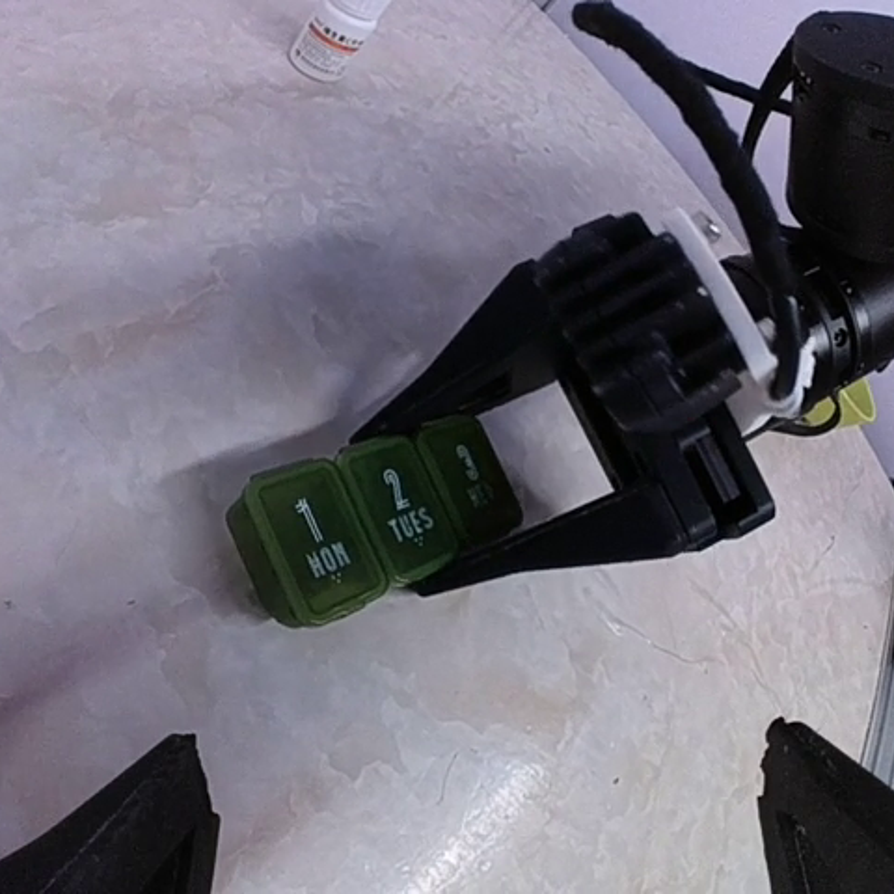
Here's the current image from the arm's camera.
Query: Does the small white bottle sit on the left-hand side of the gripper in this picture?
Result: yes
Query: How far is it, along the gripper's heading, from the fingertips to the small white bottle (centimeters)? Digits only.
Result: 27.6
